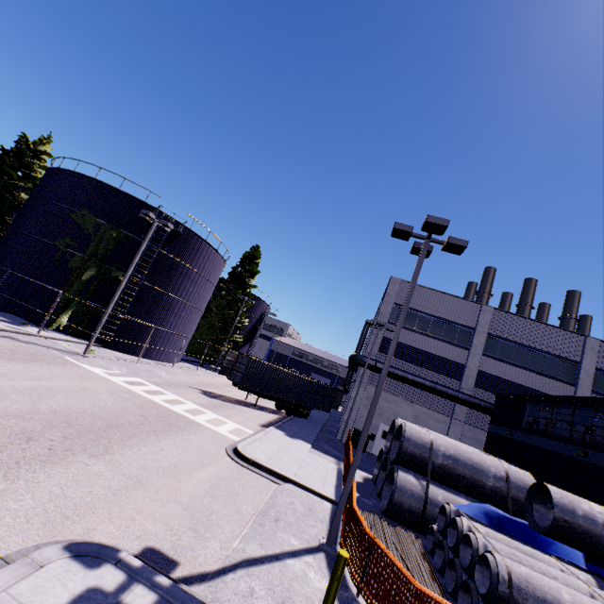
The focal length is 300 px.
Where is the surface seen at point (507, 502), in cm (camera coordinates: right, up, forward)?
(838, -819, 1233)

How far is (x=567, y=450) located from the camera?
13.8 metres

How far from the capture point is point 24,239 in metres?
23.7

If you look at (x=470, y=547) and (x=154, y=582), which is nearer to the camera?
(x=154, y=582)

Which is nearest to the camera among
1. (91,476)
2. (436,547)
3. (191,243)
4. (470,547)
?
(91,476)

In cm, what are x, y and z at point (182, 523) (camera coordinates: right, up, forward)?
(-284, -527, 720)

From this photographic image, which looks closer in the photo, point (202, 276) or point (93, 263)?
point (93, 263)

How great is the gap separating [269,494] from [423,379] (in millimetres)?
17481

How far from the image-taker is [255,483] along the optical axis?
1091 cm

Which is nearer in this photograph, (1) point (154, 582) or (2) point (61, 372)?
(1) point (154, 582)

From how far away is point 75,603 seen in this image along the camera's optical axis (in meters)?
4.20

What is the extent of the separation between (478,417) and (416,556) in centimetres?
1802

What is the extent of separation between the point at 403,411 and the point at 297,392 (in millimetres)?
9157

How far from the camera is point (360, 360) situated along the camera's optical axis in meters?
25.2

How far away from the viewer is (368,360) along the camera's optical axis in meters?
24.6

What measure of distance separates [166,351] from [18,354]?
14365 mm

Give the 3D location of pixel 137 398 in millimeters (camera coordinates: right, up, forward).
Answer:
(-8290, -4870, 15203)

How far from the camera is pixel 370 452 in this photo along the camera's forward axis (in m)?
24.6

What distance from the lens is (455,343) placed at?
25.9 m

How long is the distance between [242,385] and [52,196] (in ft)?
71.1

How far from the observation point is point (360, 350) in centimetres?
4919

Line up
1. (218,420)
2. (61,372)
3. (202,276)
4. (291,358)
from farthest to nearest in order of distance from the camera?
(291,358)
(202,276)
(218,420)
(61,372)

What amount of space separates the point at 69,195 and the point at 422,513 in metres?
31.4
